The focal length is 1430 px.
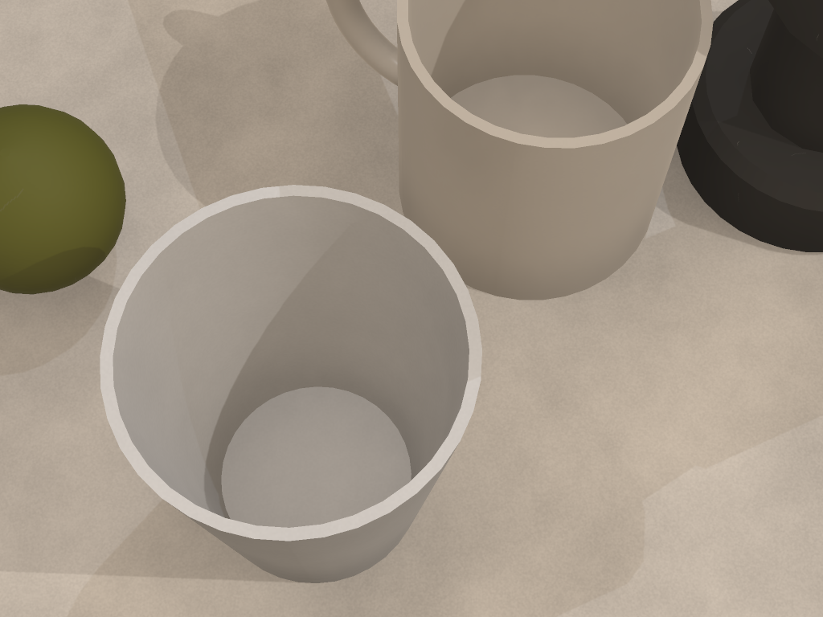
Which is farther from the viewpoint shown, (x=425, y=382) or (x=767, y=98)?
(x=767, y=98)

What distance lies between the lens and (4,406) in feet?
1.42

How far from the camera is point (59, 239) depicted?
408 mm

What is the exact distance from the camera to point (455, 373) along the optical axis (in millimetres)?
348

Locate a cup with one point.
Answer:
(293, 375)

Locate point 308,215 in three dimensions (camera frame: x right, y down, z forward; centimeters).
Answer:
(-2.6, -2.3, 35.4)

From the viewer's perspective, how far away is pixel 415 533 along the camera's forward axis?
1.369 feet

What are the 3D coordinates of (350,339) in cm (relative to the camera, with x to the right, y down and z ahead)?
(-1.7, 0.9, 40.3)

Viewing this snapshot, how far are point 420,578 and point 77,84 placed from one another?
20.2 cm

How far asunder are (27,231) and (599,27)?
0.598 ft

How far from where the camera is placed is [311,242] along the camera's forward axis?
1.193 ft

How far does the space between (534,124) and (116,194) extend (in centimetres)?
13.8

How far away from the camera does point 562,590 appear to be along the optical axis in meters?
0.41

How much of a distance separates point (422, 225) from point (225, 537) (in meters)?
0.14

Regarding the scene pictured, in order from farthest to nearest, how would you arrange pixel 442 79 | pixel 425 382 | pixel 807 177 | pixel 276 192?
pixel 442 79 → pixel 807 177 → pixel 425 382 → pixel 276 192

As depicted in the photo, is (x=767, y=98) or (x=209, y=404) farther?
(x=767, y=98)

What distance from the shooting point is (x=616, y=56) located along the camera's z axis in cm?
44.6

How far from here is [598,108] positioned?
1.542ft
